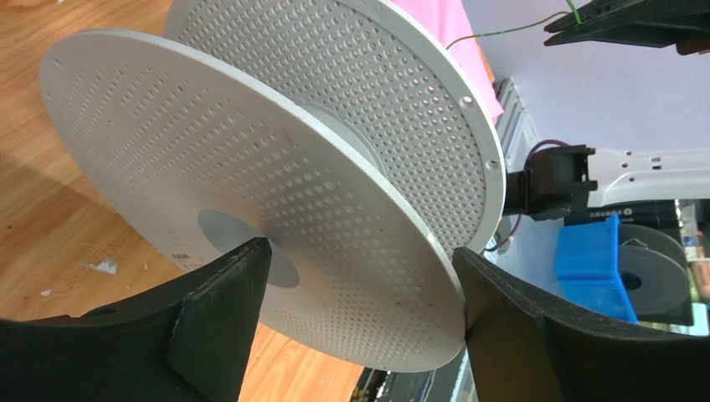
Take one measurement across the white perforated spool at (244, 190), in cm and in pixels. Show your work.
Physical span ≈ 16.9 cm
Opposite edges: (45, 57), (463, 336)
Span in pixels = sqrt((463 - 45)^2 + (336 - 57)^2) = 503 px
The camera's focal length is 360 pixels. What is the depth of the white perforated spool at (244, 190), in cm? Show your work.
Depth = focal length * physical span / span in pixels = 360 * 16.9 / 503 = 12.1 cm
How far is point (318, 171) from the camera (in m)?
0.099
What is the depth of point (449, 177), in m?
0.156
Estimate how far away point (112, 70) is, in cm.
10.8
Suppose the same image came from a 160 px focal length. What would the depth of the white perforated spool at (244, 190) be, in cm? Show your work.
Depth = focal length * physical span / span in pixels = 160 * 16.9 / 503 = 5.4 cm
